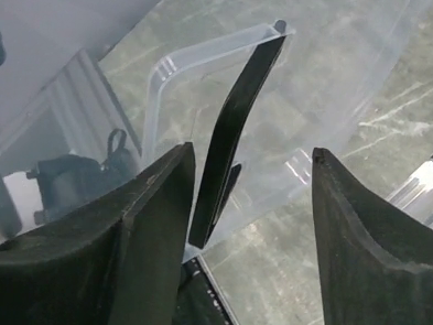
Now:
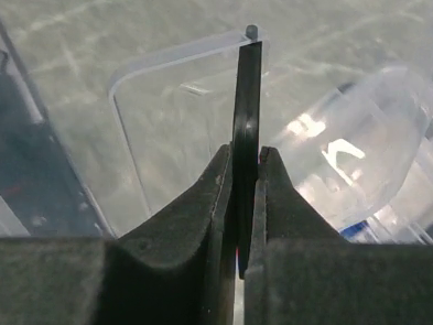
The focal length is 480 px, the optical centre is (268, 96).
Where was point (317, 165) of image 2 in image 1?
hidden
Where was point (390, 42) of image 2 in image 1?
out of view
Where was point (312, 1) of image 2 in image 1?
[402, 59]
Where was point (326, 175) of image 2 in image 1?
hidden
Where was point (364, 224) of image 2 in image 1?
out of view
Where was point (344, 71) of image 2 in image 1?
out of view
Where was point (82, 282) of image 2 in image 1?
on the gripper
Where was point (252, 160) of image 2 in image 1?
on the gripper
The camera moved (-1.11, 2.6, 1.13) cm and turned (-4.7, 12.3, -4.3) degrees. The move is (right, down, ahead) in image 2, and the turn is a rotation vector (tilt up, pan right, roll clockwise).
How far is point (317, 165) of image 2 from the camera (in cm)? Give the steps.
Match in image 1: hidden, so can't triangulate
Estimated depth: about 32.7 cm
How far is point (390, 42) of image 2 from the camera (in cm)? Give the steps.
Match in image 1: out of view, so can't triangulate
Estimated depth: about 46.5 cm
